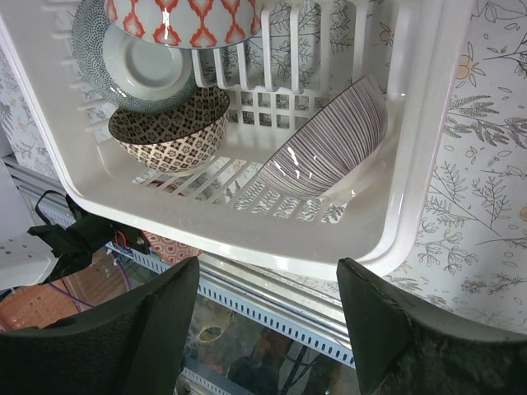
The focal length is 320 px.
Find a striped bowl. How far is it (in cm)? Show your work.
Location: (338, 144)
Endpoints: (290, 196), (385, 110)
Span in the image = sqrt((385 - 290)^2 + (196 - 110)^2) = 128 px
Physical span ≈ 8.6 cm
Depth = focal length * physical span / span in the image = 320 * 8.6 / 128 = 21.5 cm
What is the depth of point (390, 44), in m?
0.255
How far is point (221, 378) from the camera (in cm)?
75.2
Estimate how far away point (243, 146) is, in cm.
37.2
